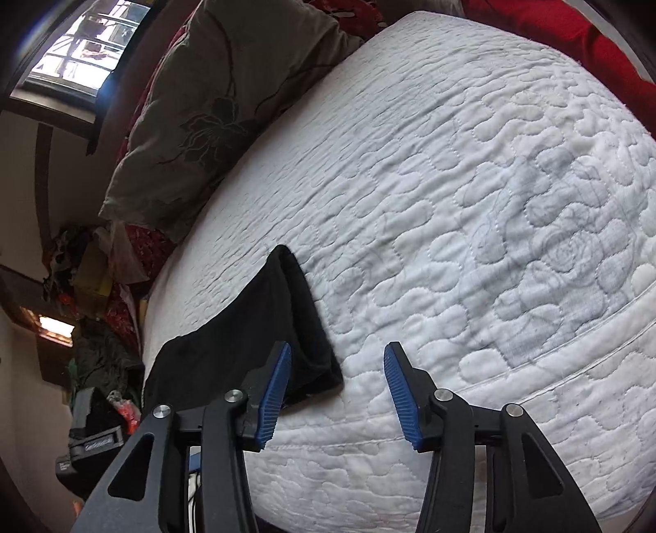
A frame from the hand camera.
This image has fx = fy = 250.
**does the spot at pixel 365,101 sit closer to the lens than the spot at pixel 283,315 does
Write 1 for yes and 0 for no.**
0

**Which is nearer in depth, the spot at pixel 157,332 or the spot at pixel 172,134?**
the spot at pixel 172,134

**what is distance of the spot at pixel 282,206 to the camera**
around 24.1 cm

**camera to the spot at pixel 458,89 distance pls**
around 13.0 cm

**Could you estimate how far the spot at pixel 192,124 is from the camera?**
around 32.7 cm

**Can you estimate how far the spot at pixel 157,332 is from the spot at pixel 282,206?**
around 53.6 cm

